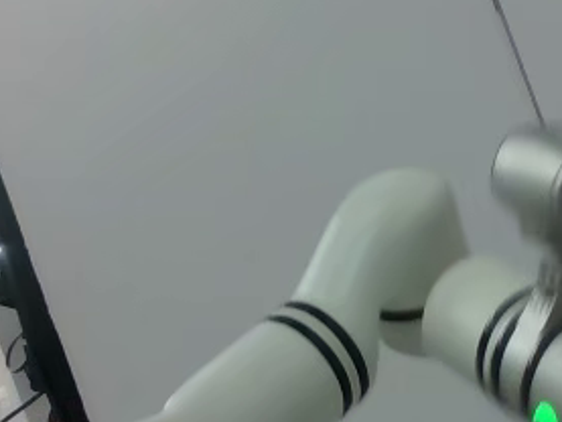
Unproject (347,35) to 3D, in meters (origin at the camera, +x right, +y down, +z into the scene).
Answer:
(0.053, -0.137, 0.971)

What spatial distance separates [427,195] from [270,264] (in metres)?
0.31

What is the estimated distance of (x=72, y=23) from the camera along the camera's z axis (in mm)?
1022

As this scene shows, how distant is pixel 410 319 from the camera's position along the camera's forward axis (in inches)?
26.64

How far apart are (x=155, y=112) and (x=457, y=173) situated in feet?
0.81

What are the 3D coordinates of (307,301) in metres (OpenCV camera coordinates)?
(0.014, 0.047, 0.642)

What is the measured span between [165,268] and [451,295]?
1.249ft

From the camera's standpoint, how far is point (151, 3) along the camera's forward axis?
1.01m

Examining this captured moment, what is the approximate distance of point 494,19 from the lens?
948 mm

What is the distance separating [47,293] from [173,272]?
107mm

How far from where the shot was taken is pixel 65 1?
102.4cm

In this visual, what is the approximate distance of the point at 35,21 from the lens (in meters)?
1.03

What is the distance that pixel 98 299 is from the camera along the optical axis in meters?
1.00

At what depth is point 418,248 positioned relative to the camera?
2.191 ft

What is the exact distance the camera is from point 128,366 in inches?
38.96

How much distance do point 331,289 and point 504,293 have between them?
9.1 centimetres

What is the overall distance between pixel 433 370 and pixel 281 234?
0.527 ft

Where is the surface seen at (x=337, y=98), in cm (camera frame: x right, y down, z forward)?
(4.5, -8.8, 97.0)
